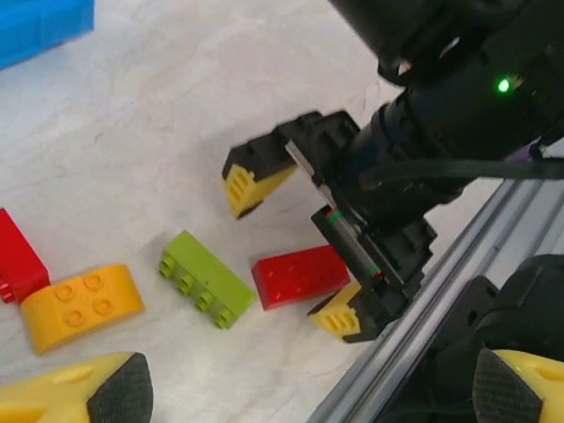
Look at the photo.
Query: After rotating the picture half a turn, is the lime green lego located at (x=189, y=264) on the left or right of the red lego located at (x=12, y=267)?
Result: left
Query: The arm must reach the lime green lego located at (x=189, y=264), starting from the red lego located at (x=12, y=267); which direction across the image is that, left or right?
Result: right
